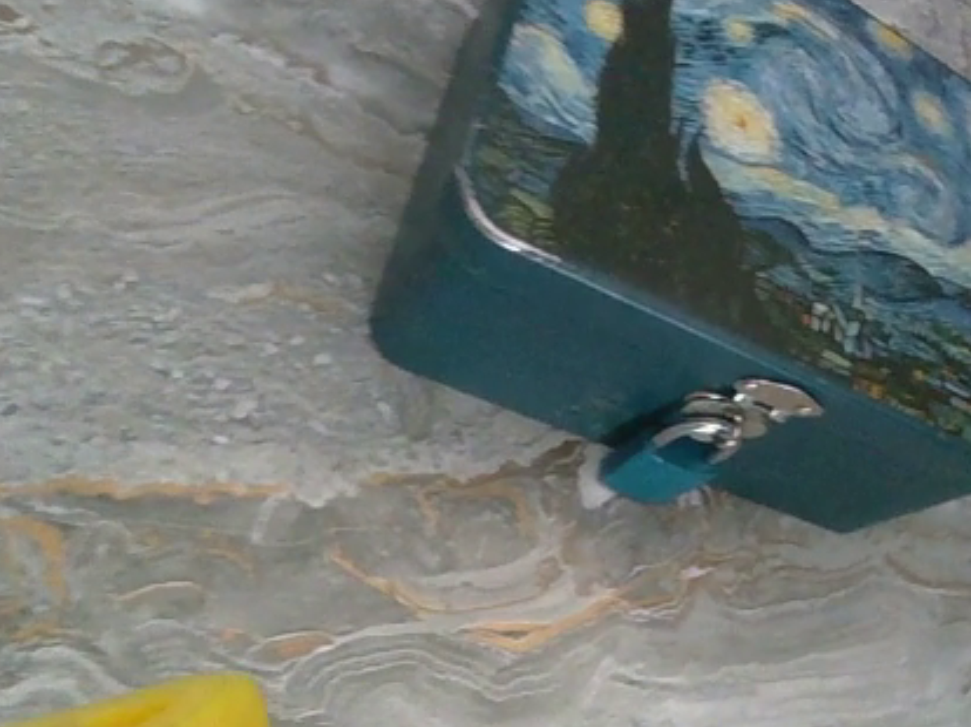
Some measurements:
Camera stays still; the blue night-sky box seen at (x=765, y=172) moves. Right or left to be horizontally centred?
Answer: left
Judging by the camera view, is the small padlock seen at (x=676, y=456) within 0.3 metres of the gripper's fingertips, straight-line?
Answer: Yes.
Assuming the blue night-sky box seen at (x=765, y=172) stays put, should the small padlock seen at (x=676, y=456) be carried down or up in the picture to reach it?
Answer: up
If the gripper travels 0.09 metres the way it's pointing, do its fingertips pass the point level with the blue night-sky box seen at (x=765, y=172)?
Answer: No.
